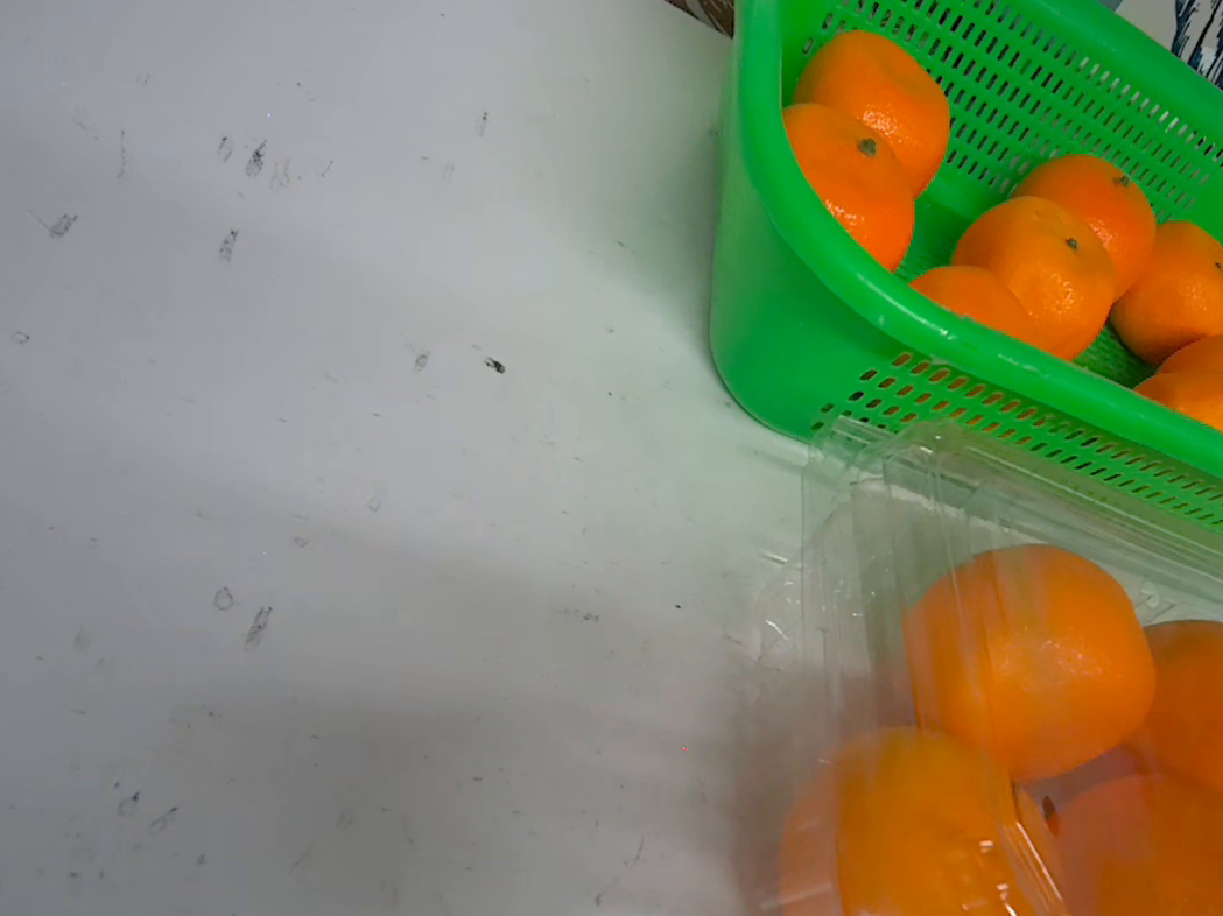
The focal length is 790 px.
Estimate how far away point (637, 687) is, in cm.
23.5
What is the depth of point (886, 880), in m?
0.179
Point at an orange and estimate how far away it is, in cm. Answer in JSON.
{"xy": [864, 77], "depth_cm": 33.7}
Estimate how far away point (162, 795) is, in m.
0.174
